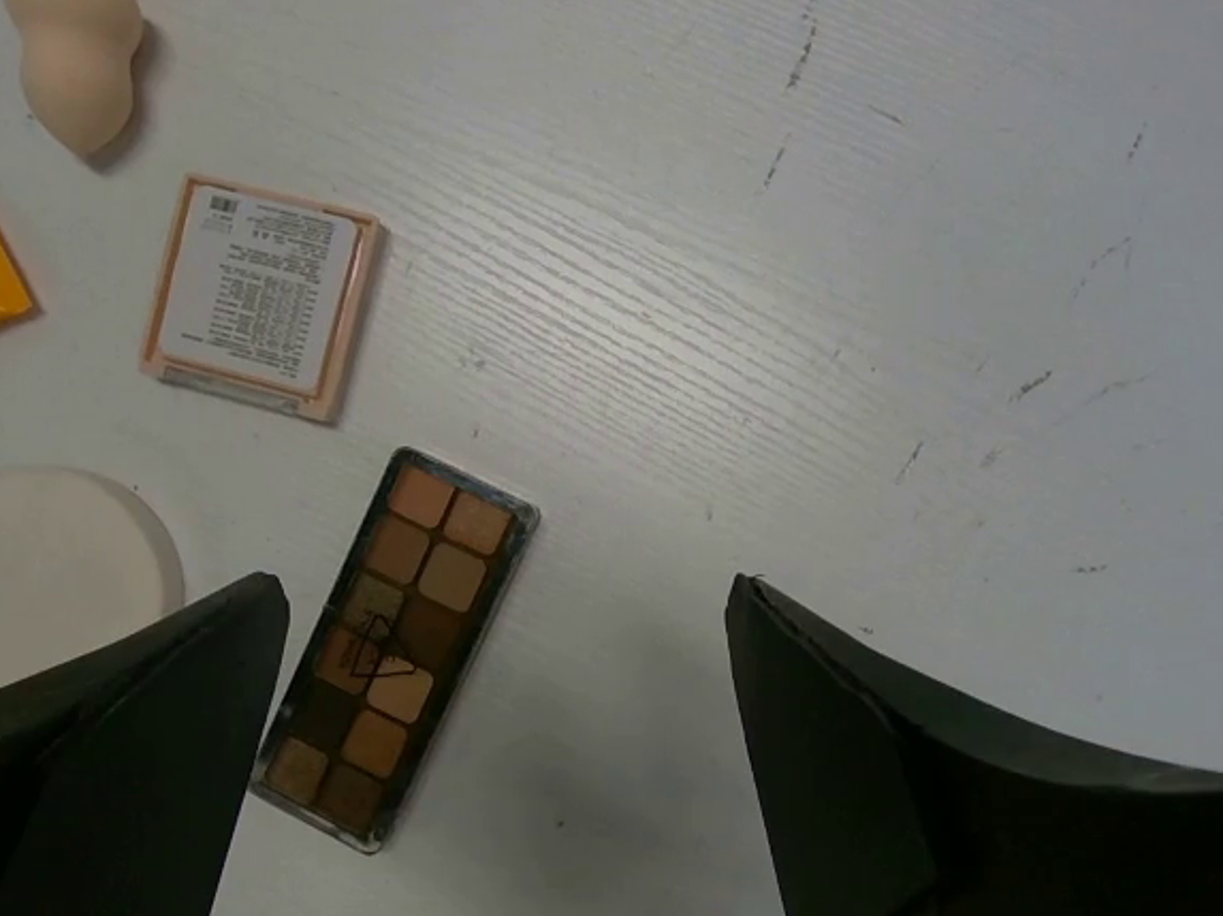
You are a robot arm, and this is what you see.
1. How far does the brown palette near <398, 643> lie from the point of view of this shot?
Estimated at 278 mm.
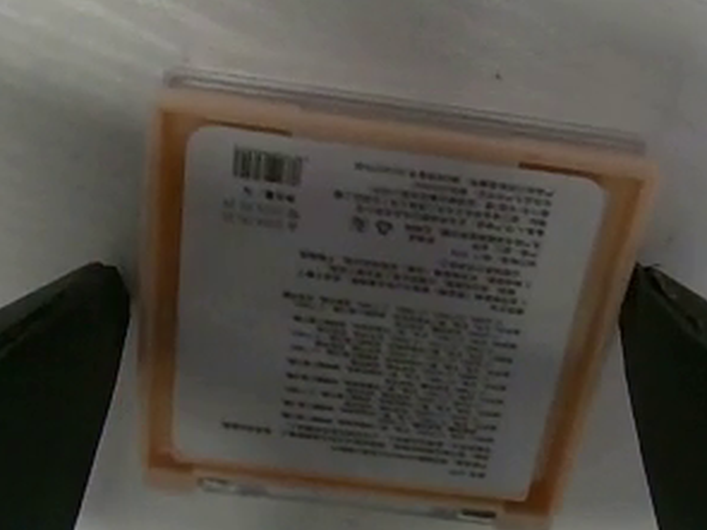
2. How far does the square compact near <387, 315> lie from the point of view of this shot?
Estimated at 141 mm.
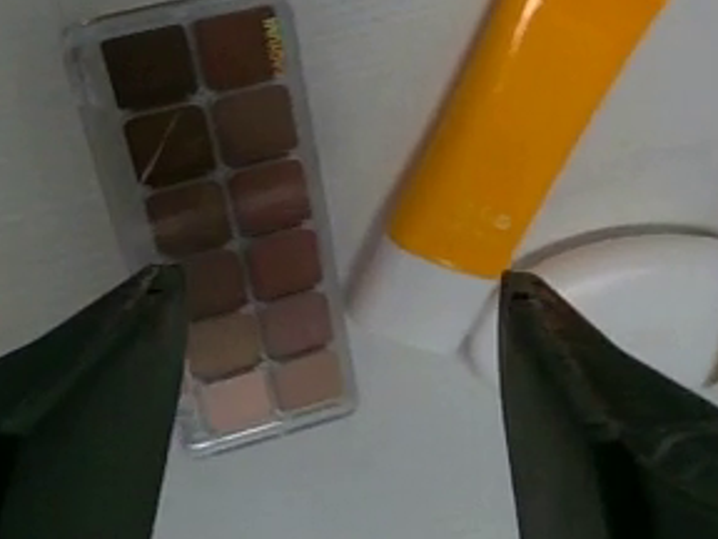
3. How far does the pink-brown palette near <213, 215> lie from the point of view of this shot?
Estimated at 247 mm.
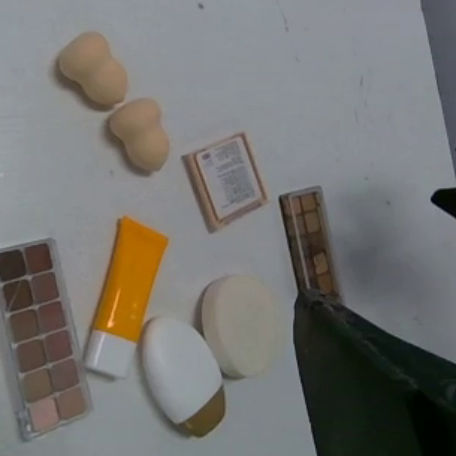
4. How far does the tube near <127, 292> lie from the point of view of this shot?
Estimated at 433 mm.
